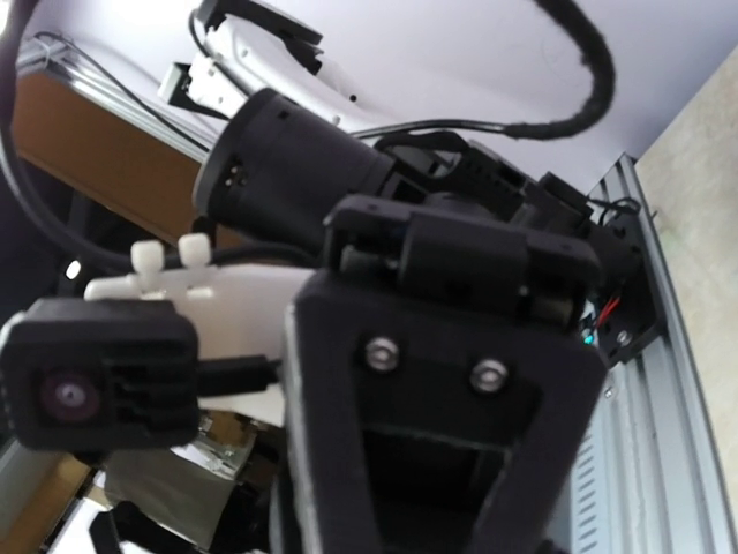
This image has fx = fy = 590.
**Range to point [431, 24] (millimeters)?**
Depth: 638 mm.

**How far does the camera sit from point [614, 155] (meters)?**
0.682 m, roughly.

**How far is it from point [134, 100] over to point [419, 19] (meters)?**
0.399 m or so.

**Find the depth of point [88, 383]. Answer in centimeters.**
Roughly 13.4 cm.

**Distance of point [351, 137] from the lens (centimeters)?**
Estimated at 21.5 cm.

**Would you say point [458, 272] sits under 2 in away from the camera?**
no

